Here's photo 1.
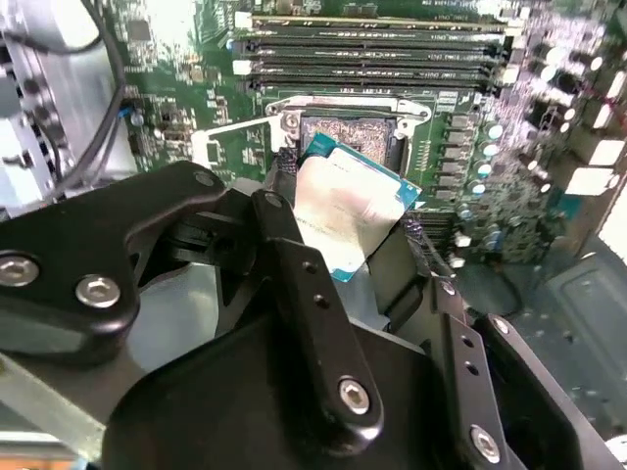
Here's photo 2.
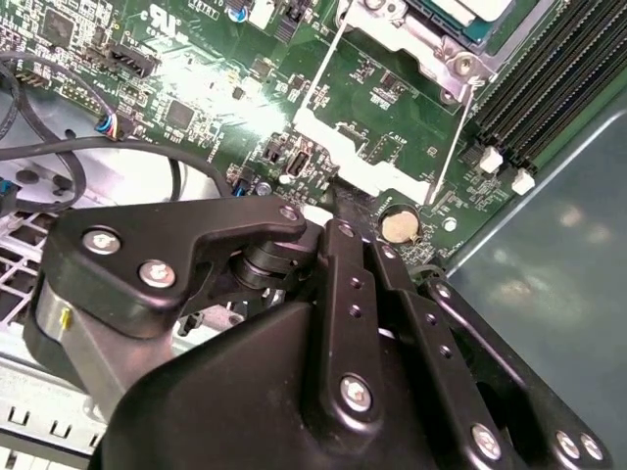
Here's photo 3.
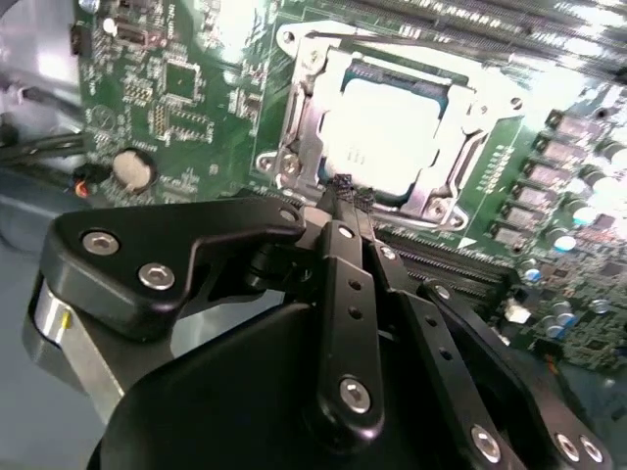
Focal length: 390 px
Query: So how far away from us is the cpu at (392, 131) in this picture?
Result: 0.159m
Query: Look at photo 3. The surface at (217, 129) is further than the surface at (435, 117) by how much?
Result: 0.028m
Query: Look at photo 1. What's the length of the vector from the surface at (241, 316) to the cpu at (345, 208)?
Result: 0.066m
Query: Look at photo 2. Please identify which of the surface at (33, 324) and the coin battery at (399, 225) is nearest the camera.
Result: The surface at (33, 324)
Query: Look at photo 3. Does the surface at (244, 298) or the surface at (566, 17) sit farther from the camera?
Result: The surface at (566, 17)
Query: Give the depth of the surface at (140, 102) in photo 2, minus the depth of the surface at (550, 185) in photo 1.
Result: -0.081m
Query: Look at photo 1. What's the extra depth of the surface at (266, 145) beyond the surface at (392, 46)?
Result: 0.039m
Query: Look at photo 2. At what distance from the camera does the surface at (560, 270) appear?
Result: 0.158m
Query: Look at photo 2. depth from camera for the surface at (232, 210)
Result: 0.103m
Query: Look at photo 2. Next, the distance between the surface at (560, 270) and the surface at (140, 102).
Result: 0.198m
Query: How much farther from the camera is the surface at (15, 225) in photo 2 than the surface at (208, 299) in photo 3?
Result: 0.091m
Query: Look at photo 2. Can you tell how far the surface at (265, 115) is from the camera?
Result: 0.181m
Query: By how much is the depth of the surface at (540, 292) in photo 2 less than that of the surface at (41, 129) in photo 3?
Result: 0.058m
